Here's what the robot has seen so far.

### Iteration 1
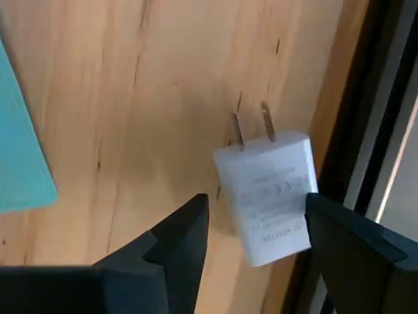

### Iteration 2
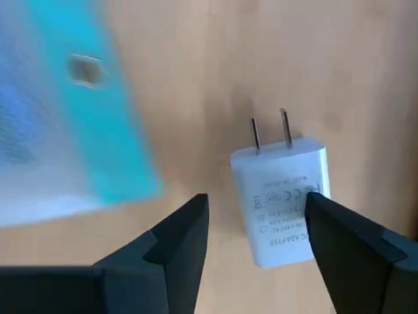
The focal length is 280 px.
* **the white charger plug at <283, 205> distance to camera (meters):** 0.11
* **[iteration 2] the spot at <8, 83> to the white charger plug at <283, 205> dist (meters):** 0.13
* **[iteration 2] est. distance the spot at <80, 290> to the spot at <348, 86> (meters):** 0.12
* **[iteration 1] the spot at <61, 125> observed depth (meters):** 0.11
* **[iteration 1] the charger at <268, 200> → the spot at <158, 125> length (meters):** 0.05
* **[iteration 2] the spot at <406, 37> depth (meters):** 0.11
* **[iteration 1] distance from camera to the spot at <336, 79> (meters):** 0.12
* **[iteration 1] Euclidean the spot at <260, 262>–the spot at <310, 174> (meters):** 0.04
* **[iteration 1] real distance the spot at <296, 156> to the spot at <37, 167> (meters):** 0.10
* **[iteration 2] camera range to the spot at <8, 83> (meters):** 0.13
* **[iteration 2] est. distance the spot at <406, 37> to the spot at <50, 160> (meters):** 0.16
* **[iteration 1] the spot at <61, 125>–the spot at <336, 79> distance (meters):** 0.12
